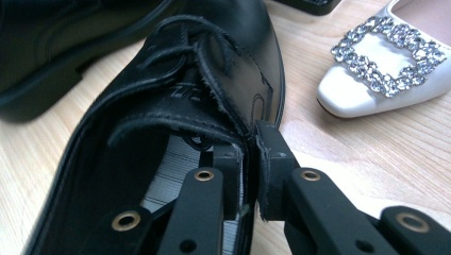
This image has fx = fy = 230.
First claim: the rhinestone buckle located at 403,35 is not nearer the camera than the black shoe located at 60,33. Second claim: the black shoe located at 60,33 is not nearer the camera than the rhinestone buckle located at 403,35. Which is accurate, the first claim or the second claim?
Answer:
The second claim
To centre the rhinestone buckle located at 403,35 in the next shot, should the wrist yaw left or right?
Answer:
Right
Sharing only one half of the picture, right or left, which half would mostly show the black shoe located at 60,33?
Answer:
Left
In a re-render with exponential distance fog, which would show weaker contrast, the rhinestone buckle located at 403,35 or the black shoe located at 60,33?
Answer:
The black shoe
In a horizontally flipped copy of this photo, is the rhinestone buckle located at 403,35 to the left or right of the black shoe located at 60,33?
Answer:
Left
